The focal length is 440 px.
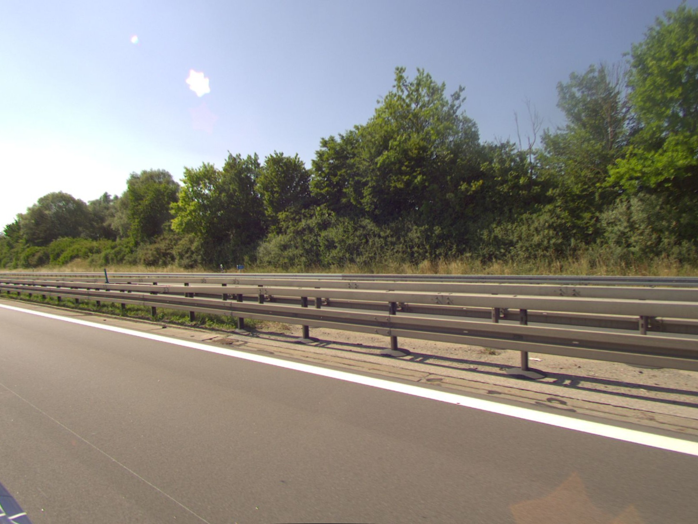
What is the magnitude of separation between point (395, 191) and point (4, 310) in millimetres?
21429

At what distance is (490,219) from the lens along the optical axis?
999 inches

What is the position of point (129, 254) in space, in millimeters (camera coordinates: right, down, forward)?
(-29051, -904, 56258)

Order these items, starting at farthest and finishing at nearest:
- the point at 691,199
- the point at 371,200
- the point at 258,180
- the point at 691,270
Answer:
the point at 258,180, the point at 371,200, the point at 691,199, the point at 691,270

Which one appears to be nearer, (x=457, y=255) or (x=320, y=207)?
(x=457, y=255)

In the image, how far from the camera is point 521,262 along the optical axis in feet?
76.5

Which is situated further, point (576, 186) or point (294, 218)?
point (294, 218)

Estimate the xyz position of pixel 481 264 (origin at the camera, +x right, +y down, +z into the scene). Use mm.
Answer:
(7287, 129, 24451)

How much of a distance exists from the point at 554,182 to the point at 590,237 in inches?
144

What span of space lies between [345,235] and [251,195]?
1446 centimetres

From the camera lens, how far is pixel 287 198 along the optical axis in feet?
116

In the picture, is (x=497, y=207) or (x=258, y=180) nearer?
(x=497, y=207)

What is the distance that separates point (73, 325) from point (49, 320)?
205 centimetres

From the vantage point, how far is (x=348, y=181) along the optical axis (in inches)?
1253

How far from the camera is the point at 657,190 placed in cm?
2165

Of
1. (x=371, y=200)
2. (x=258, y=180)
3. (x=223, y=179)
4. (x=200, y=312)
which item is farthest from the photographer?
(x=223, y=179)

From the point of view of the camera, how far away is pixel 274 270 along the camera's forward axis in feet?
114

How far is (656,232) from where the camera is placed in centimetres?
2020

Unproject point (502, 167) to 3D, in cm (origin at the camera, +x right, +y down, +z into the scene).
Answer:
(881, -528, 2552)

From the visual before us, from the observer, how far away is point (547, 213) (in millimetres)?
23967

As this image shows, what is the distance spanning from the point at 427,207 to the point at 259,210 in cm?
1935

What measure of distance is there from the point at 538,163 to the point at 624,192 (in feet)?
22.0

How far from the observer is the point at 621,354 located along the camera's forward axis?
4.81 meters
